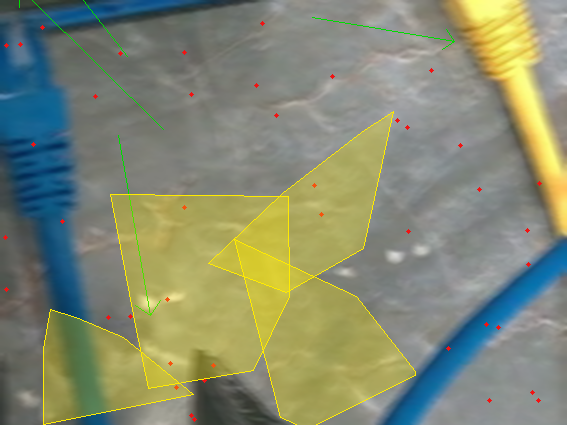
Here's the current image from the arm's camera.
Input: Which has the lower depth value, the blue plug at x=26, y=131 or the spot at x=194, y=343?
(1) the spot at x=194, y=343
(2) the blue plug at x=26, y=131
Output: 2
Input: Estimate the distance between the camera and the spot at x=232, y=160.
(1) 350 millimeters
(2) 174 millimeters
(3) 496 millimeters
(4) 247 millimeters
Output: 2
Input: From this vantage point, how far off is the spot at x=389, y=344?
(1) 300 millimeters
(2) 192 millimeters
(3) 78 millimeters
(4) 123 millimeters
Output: 2
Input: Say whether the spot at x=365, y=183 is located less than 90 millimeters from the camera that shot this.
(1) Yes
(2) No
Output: 2
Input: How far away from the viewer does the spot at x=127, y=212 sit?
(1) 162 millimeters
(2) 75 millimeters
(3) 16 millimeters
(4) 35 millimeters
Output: 1
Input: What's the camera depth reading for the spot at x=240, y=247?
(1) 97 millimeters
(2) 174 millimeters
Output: 2
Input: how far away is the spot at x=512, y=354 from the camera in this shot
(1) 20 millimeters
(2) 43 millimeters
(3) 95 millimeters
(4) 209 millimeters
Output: 4
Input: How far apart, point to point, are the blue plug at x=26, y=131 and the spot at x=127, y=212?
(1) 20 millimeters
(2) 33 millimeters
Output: 2
